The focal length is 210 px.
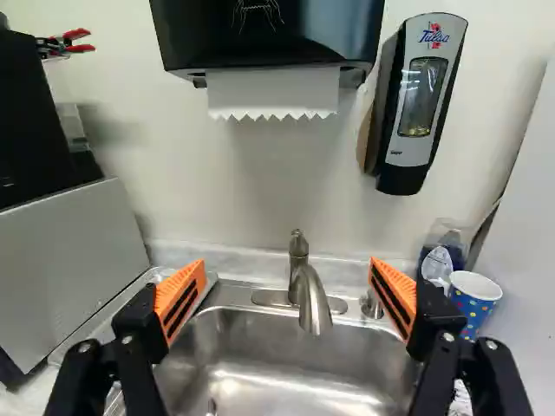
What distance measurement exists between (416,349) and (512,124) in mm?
548

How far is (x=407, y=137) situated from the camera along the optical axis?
376 millimetres

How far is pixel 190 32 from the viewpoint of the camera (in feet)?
0.846

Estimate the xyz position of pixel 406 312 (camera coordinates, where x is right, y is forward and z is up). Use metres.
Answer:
(0.073, 0.125, -0.056)

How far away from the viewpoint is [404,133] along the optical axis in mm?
374

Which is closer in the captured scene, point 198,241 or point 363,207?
point 363,207

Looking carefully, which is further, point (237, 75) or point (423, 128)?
point (423, 128)

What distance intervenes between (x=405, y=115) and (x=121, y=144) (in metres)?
0.703

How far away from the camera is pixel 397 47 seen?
0.338 metres

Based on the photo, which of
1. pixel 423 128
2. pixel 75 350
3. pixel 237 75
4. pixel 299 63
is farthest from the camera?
pixel 423 128

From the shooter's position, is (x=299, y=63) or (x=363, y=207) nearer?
(x=299, y=63)

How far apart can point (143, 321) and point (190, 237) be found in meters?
0.605

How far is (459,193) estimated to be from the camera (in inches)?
18.77

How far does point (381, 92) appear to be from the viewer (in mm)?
392

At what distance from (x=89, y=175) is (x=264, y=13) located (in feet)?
1.744

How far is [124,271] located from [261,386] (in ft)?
1.596

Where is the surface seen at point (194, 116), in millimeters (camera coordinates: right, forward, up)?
(-228, 511, 255)

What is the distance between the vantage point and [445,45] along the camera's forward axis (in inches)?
12.39

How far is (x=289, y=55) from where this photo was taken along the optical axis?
0.258m

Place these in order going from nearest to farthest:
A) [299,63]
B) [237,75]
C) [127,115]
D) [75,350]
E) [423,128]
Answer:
[75,350]
[299,63]
[237,75]
[423,128]
[127,115]

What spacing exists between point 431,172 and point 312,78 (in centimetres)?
36.1

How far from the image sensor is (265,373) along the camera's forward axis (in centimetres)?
56.5

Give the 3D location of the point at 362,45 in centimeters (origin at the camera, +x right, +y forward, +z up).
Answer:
(9.5, 25.2, 21.6)
